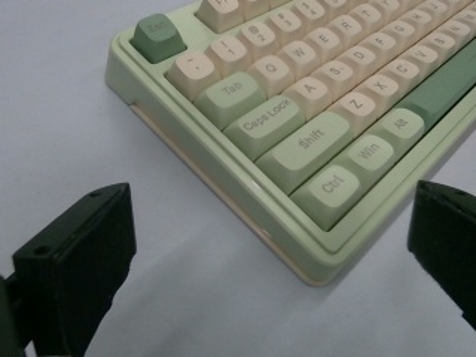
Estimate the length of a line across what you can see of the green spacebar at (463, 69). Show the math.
Physical size ≈ 1.8 cm
Edges: (453, 57), (475, 83)
Size in pixels = √((475 − 453)² + (83 − 57)²) = 34 px
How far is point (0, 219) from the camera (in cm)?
12.9
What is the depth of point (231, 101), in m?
0.131
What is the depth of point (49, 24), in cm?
20.0
